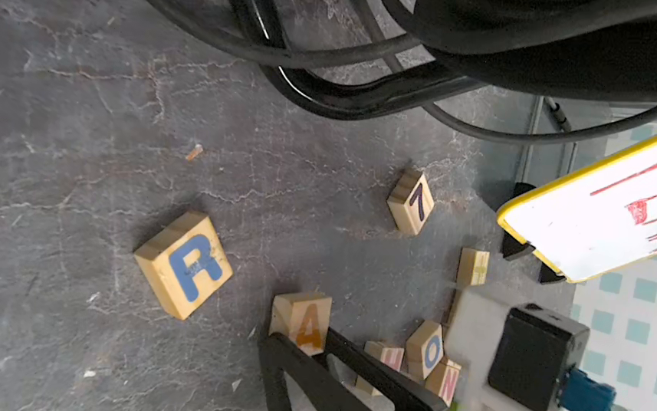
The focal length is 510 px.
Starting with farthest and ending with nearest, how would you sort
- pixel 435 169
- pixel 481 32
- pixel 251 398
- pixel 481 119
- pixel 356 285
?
pixel 481 119 → pixel 435 169 → pixel 356 285 → pixel 251 398 → pixel 481 32

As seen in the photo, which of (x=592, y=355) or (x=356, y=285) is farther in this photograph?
(x=592, y=355)

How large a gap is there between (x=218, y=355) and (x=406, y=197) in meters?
0.153

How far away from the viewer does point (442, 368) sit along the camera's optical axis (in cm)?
41.4

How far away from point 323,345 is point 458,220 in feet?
0.625

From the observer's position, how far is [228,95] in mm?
233

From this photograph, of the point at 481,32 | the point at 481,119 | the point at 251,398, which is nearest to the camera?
the point at 481,32

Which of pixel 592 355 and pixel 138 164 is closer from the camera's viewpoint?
pixel 138 164

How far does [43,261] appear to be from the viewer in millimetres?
185

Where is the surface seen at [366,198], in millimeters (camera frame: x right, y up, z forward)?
(26, 5, 323)

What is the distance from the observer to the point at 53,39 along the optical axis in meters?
0.176

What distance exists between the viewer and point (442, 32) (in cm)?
18.9

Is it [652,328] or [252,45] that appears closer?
[252,45]

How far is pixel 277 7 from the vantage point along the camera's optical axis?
245mm

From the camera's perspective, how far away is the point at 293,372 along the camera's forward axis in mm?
251

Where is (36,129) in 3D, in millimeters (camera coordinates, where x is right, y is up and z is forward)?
(-96, 24, 177)

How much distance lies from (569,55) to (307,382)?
0.569 feet

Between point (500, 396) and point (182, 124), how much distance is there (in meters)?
0.161

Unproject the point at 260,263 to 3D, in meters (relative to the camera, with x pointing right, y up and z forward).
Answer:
(-0.033, -0.027, 0.261)

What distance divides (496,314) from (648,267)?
0.710 metres

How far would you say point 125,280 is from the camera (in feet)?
0.683

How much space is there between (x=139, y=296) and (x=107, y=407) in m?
0.042

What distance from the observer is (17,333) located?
7.16 inches
